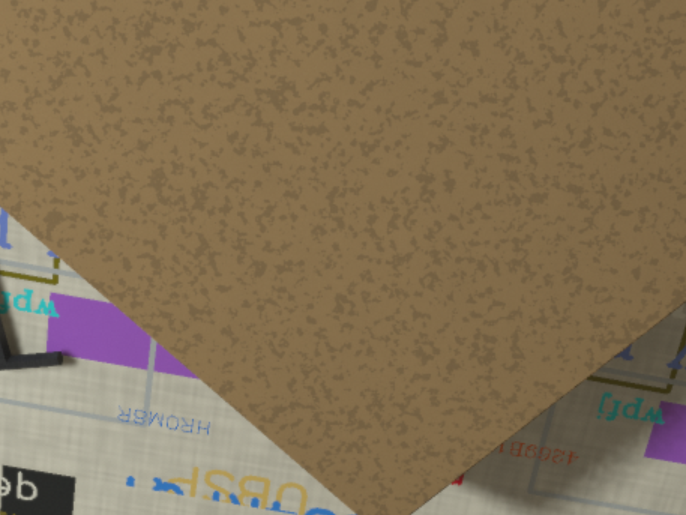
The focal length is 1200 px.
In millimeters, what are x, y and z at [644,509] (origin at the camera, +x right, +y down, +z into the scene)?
(114, 95, 447)

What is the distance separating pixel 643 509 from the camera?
0.447 metres

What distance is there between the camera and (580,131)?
1.102 feet

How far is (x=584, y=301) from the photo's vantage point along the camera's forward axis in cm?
35.8

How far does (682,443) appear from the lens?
433 millimetres

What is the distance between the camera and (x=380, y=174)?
1.139 feet

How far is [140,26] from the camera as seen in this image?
336 mm

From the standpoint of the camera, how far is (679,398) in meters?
0.426

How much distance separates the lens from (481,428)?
0.379 meters

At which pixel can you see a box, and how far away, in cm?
(439, 128), 34.0 cm

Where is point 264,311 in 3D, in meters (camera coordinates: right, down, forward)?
(-0.024, 0.016, 0.369)
